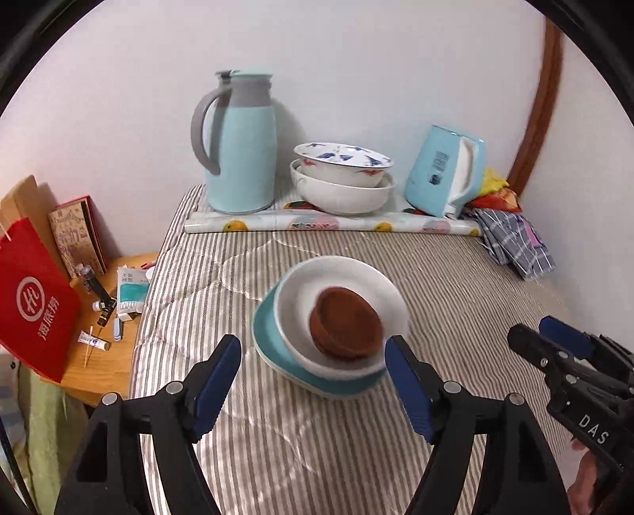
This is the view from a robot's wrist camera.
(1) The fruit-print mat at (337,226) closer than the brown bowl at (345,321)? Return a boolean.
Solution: False
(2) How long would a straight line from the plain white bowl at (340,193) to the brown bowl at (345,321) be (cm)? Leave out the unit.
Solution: 21.7
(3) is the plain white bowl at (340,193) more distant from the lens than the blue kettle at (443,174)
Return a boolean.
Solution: False
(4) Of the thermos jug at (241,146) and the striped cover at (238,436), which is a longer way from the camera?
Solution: thermos jug
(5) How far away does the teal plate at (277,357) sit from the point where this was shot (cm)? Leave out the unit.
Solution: 20.8
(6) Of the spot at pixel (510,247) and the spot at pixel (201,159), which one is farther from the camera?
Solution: spot at pixel (510,247)
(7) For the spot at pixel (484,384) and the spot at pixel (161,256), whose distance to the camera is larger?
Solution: spot at pixel (161,256)
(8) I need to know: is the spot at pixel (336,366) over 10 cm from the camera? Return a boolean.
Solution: True
